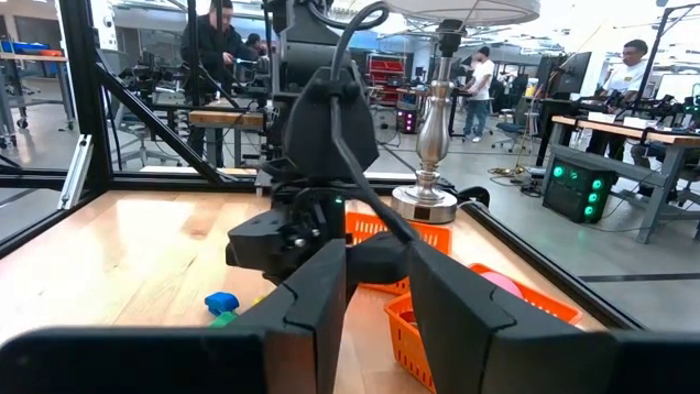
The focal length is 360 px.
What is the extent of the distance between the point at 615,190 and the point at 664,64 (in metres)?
1.26

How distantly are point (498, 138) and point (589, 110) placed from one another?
4.542ft

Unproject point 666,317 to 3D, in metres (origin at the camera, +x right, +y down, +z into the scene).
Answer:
(1.624, 0.619, 1.831)

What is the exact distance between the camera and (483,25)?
581mm

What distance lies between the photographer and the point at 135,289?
39.8 centimetres

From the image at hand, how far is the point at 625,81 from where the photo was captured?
10.777ft

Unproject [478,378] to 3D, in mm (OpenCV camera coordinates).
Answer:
(23, 32, 64)

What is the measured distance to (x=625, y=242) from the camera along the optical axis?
2.70 m

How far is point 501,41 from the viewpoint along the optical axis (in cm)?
429.1

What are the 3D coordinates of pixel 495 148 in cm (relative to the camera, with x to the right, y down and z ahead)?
(187.3, -63.0, 459.5)

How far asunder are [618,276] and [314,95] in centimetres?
263.1

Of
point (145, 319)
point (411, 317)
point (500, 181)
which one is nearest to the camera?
point (411, 317)

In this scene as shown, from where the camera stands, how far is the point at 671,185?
8.998 feet

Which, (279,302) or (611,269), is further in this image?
(611,269)

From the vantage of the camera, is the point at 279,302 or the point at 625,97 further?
the point at 625,97

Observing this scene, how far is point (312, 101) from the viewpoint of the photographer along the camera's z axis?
24.1cm

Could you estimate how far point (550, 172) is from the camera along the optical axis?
3.37m

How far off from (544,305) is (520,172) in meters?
3.80

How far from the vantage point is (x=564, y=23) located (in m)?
3.92

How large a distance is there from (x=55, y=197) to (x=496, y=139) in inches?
189.76

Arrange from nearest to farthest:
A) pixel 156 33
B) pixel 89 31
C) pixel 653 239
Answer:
pixel 89 31 < pixel 653 239 < pixel 156 33

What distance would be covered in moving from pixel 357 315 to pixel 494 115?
495.5 cm

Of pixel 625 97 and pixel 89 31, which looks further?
pixel 625 97
